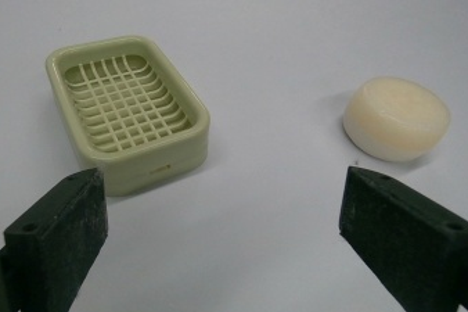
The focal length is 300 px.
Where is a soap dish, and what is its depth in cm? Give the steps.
Position in the image: (128, 110)
Opposite edges: (69, 131), (187, 86)
Size in the image = sqrt((187 - 69)**2 + (131 - 86)**2) = 126 px
Physical size ~ 8.3 cm
Distance from the camera = focal length * physical size / size in the image = 300 * 8.3 / 126 = 19.8 cm
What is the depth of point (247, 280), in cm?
16.1
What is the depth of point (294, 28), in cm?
33.9
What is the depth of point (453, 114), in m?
0.268
